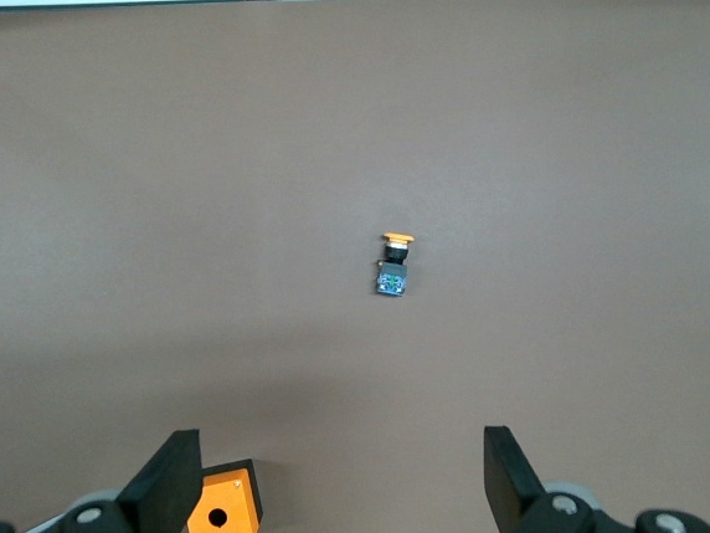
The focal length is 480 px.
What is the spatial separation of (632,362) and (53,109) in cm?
83.0

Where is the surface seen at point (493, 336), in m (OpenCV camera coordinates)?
(0.183, 0.092, 0.630)

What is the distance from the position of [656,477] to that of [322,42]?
2.409 feet

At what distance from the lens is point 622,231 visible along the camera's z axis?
0.629m

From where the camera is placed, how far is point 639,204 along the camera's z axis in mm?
629

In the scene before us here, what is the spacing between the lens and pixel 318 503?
2.069 feet

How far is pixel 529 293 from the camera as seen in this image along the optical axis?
0.630m

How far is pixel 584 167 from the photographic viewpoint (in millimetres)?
629

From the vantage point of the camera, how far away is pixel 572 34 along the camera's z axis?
628mm

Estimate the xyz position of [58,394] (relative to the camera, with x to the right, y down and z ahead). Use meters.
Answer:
(-0.379, 0.164, 0.627)

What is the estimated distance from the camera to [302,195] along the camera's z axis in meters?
0.628

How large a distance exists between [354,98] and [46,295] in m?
0.470

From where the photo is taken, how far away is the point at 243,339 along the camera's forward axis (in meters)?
0.629

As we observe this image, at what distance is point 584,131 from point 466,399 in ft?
1.286

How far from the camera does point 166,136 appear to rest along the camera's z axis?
0.627 m

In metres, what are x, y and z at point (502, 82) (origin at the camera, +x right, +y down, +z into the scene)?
(0.196, -0.245, 0.628)

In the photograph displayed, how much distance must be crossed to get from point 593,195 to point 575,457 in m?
0.353

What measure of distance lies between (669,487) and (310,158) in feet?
2.148
